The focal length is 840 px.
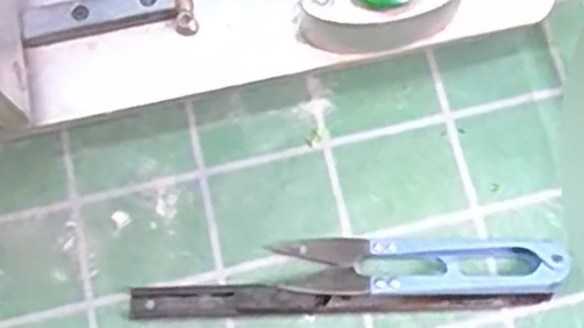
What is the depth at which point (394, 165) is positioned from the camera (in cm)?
31.5

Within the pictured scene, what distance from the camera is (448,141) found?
0.317 metres

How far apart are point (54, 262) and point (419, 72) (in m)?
0.154

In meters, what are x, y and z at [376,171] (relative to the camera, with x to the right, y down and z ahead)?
(0.032, 0.003, 0.315)

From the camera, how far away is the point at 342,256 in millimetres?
305

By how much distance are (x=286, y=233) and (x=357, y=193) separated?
3.0cm

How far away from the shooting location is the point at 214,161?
0.320 meters

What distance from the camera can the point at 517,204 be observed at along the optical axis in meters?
0.308

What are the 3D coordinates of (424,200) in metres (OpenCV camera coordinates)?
(0.049, 0.014, 0.312)

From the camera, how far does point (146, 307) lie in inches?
11.98

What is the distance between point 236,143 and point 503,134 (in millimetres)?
101

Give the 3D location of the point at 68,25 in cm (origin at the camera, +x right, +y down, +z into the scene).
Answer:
(-8.1, -5.0, 30.8)

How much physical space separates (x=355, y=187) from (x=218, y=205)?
5.2 centimetres

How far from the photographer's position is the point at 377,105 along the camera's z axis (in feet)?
1.061

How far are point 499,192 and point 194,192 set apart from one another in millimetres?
114

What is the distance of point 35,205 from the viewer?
319 mm

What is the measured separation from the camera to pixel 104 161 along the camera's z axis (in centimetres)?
32.3

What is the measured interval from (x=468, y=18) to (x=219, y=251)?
0.414 ft
